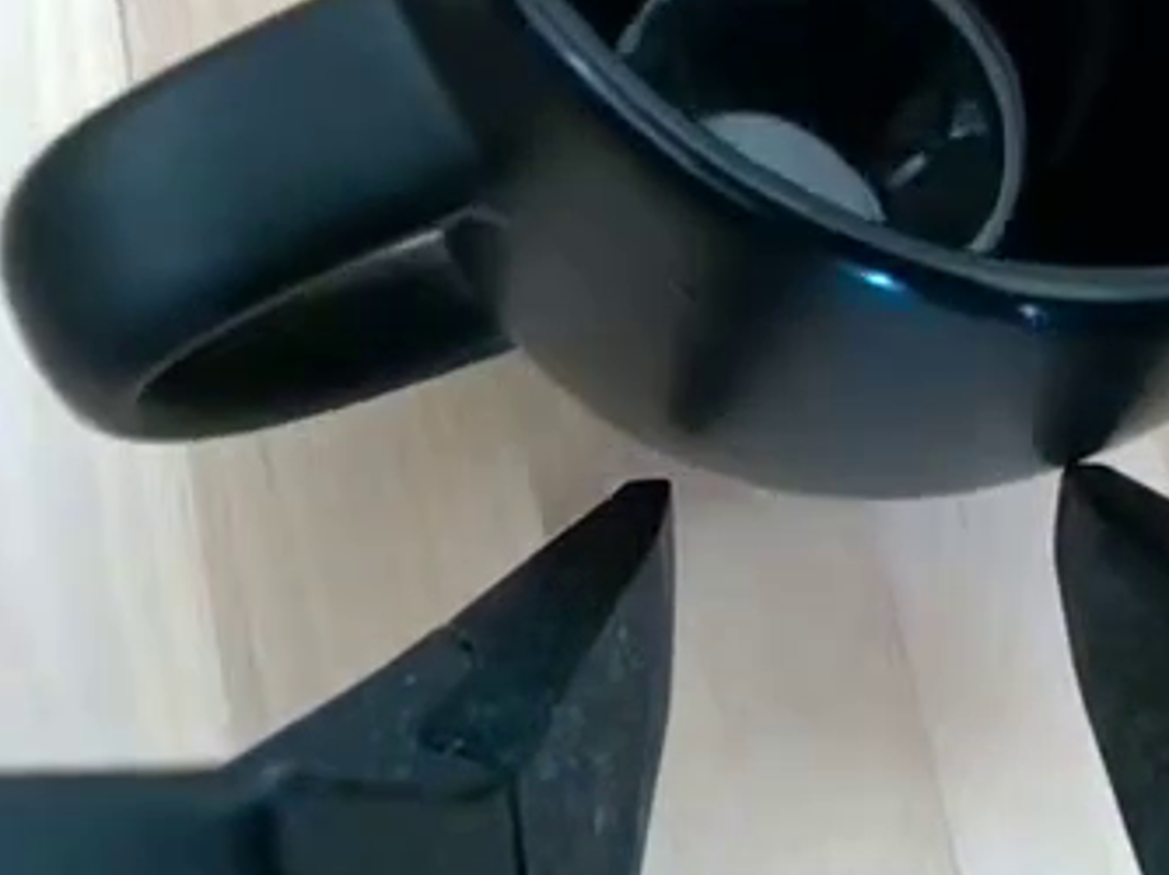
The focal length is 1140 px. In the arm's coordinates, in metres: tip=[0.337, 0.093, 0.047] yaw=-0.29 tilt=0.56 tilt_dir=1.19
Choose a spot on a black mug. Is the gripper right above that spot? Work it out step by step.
Black mug: at (1020, 50)
Where the gripper would land: (800, 553)
Error right in the image ≈ 0.026 m
Error up in the image ≈ 0.064 m
Image right, in the arm's axes = (cos(yaw), sin(yaw)) = (cos(-0.29), sin(-0.29)) = (0.958, -0.286)
Image up, in the arm's axes = (-sin(yaw), cos(yaw)) = (0.286, 0.958)
Move = error right × image right + error up × image up = 0.026 × (0.958, -0.286) + 0.064 × (0.286, 0.958) = (0.043, 0.054) m
New position = tip + move = (0.337, 0.093) + (0.043, 0.054) = (0.380, 0.147) m
Length of the move = √(0.043² + 0.054²) = 0.069 m
Lined up (within 0.02 m)? 0.069 ≥ 0.02, so no
